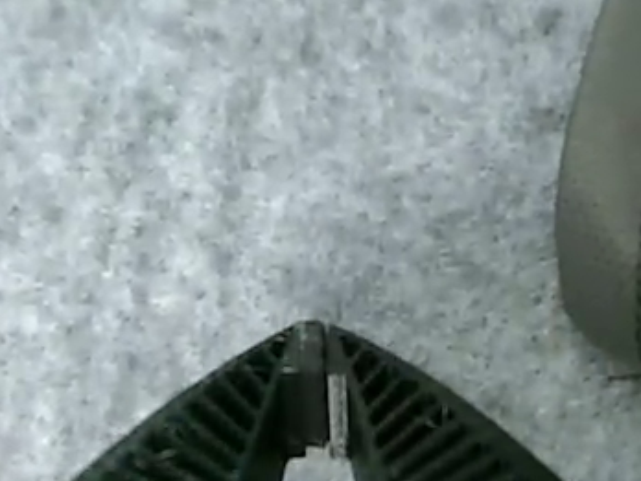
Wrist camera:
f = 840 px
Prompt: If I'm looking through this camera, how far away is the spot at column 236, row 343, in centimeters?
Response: 12.8

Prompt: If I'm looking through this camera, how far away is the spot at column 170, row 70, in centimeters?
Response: 12.0

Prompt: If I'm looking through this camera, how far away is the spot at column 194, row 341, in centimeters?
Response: 12.9

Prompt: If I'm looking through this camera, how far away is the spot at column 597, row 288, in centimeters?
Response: 11.2

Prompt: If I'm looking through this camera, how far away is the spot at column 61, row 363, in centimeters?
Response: 13.1

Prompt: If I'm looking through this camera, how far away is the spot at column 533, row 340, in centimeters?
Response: 12.5

